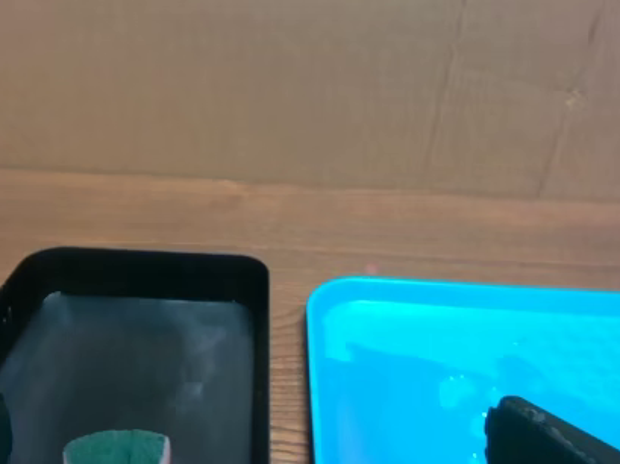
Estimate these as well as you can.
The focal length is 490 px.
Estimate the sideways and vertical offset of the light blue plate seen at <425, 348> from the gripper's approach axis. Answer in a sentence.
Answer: Aligning the claw with the light blue plate seen at <425, 348> in the gripper frame takes 12.8 cm right and 15.4 cm down.
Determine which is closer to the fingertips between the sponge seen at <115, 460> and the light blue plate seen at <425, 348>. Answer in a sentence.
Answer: The hand is nearer to either the sponge seen at <115, 460> or the light blue plate seen at <425, 348>, and that one is the sponge.
